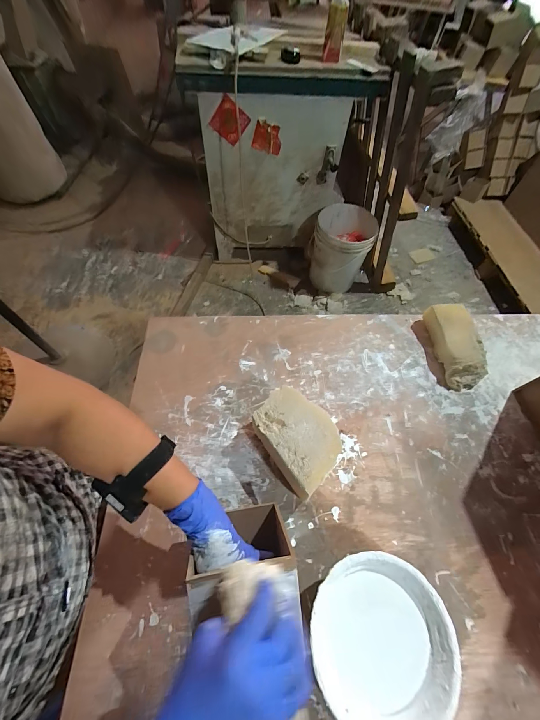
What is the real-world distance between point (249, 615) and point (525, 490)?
51.9 cm

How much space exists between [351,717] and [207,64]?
5.766ft

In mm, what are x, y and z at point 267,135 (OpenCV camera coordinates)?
(-12, -930, 1179)

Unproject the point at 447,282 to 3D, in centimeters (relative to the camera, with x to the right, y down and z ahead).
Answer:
(108.0, -47.0, 172.5)

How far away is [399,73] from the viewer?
102.5cm

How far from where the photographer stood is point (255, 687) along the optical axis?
0.668ft

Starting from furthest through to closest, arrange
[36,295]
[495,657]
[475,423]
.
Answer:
[36,295] > [475,423] > [495,657]

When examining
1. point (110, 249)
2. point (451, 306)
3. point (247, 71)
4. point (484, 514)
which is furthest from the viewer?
point (110, 249)

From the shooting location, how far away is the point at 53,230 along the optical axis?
6.104ft

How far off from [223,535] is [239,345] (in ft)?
1.173

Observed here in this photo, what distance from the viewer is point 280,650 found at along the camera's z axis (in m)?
0.220

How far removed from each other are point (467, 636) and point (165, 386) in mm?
596

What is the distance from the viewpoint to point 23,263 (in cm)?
159.8

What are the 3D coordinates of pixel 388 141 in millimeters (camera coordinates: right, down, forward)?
(503, -928, 1205)

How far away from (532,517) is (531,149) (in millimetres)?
2424

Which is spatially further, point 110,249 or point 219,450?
point 110,249

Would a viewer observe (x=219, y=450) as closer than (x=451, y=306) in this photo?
Yes

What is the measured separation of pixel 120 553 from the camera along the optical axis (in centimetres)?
40.7

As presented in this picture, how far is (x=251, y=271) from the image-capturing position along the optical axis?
170.7 cm

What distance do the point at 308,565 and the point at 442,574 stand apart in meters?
0.199

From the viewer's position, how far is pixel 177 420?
51.1 centimetres

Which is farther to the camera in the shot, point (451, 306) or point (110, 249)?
point (110, 249)

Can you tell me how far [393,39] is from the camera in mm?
1089
